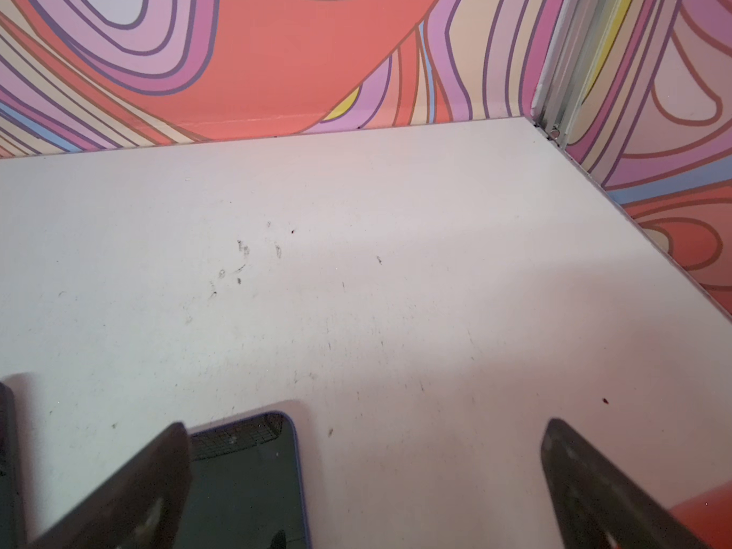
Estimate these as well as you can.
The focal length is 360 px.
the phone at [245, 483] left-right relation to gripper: left
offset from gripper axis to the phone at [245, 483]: 6 centimeters left / 7 centimeters down
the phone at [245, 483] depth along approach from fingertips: 3 centimeters
